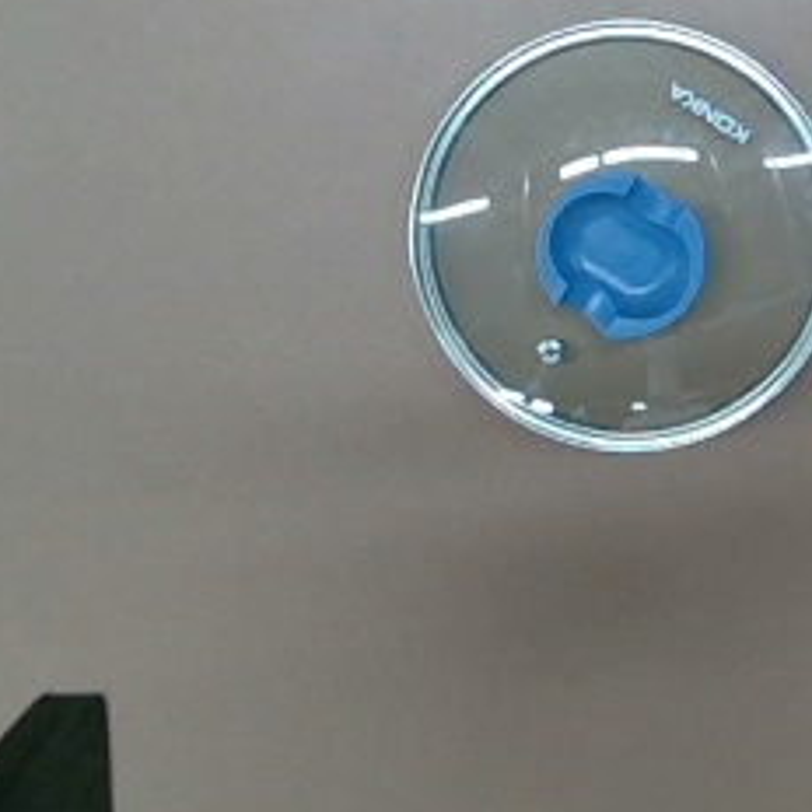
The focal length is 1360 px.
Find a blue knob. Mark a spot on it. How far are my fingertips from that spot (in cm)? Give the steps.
Where the fingertips would meet: pixel (517, 727), depth ≈ 16.4 cm
Blue knob: pixel (617, 243), depth ≈ 49.2 cm
Forward = object depth - fingertip depth = 49.2 - 16.4 = 32.8 cm
Right of the fingertips ≈ 1.6 cm
Down from the fingertips ≈ -5.2 cm
Distance = √(forward² + right² + down²) = √(32.8² + 1.6² + (-5.2)²) = 33.2 cm
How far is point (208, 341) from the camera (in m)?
0.555
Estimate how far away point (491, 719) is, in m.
0.563
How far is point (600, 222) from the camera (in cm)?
49.3
